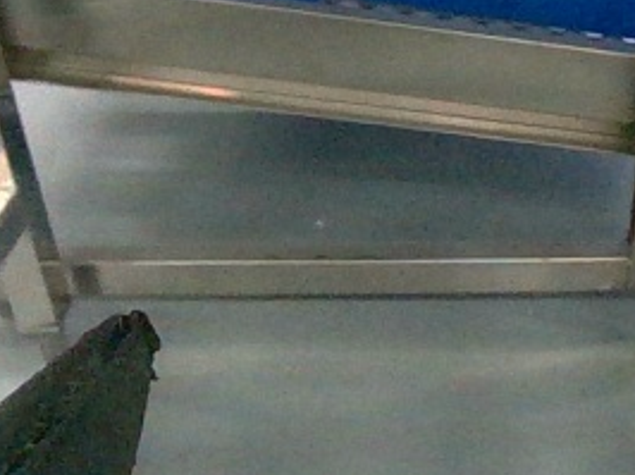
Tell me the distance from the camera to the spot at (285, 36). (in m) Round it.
Approximately 0.83m.

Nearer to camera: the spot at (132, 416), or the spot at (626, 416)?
The spot at (132, 416).

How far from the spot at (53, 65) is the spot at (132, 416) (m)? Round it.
Approximately 0.83m.

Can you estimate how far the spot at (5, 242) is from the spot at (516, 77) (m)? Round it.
Approximately 0.45m.

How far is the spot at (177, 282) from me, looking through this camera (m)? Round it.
Approximately 0.95m.

